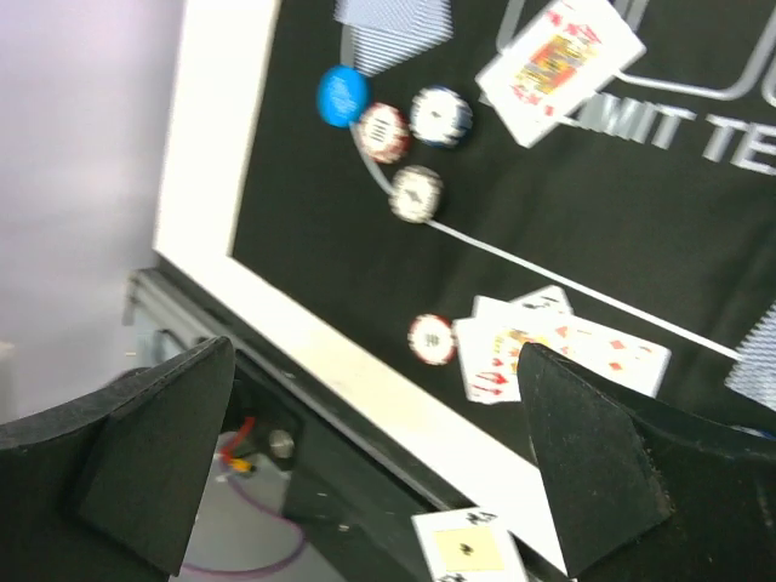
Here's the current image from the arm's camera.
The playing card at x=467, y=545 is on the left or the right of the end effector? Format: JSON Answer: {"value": "right"}
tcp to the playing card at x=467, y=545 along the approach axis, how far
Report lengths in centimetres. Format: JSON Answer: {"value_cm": 0.7}
